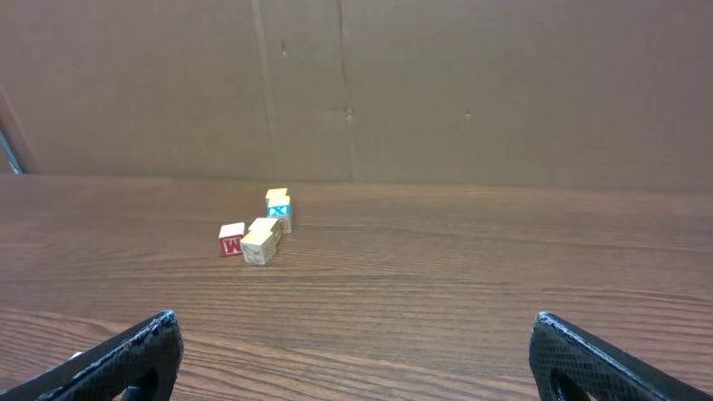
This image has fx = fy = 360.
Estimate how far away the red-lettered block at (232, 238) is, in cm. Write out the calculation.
Actual span ≈ 4.0 cm
Edge pixels: (232, 224), (232, 255)
Span in the image = 255 - 224 = 31 px
Distance from the camera = focal length × actual span / span in the image = 360 × 4.0 / 31 = 46.5 cm
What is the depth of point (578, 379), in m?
0.07
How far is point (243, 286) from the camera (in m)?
0.41
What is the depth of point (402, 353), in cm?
31.2
